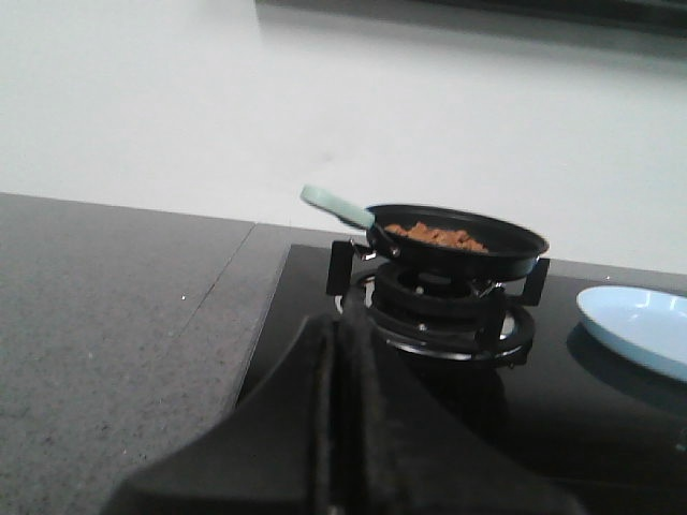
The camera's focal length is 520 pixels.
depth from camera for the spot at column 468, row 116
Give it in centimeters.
I'd estimate 70.7 cm.

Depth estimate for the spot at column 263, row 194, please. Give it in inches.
Maybe 29.1 in.

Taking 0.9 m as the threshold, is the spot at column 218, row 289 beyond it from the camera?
Nope.

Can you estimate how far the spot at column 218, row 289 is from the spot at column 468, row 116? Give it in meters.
My estimate is 0.410 m.

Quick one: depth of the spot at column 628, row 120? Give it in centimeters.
70.9 cm, roughly.

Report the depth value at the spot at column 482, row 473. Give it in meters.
Maybe 0.060 m.

